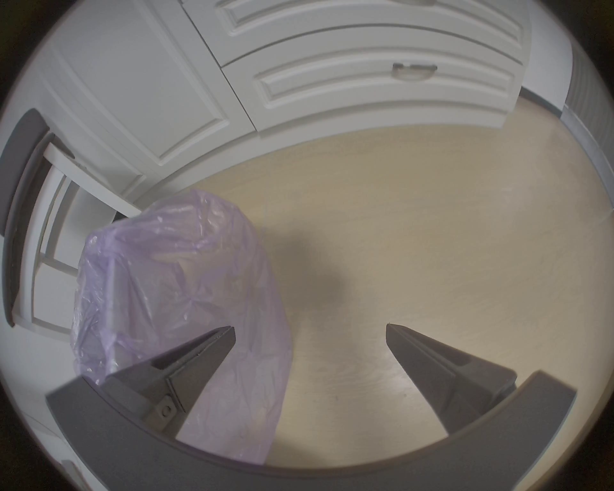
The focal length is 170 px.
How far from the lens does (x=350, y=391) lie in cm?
19.0

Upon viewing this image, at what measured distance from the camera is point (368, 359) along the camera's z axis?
203 mm

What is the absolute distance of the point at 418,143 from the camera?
0.322 m

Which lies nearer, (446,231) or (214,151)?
(446,231)

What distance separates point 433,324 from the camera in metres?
0.192

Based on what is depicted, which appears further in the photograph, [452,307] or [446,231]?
[446,231]

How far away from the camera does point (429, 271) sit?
22.2cm

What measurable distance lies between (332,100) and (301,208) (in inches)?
10.53

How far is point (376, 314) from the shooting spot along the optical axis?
0.225m

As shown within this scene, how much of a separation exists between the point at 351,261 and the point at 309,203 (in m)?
0.147

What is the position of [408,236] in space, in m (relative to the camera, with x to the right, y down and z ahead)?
(0.171, -0.016, 0.253)

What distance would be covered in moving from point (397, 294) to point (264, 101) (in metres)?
0.469

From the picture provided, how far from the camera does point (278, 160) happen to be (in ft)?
1.377

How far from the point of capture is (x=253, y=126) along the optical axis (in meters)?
0.357

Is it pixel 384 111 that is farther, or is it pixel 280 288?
pixel 384 111

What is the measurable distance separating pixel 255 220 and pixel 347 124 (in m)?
0.342

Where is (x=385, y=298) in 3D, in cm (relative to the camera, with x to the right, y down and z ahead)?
(11.9, 7.9, 23.0)

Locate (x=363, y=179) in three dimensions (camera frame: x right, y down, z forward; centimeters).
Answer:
(11.8, -13.9, 32.2)

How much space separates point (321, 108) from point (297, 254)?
344 millimetres

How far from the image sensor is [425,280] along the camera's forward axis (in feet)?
0.720

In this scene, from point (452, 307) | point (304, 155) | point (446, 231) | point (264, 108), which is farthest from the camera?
point (304, 155)

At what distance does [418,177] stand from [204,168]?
0.602m

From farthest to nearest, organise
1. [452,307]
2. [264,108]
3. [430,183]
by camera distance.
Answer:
[264,108] → [430,183] → [452,307]
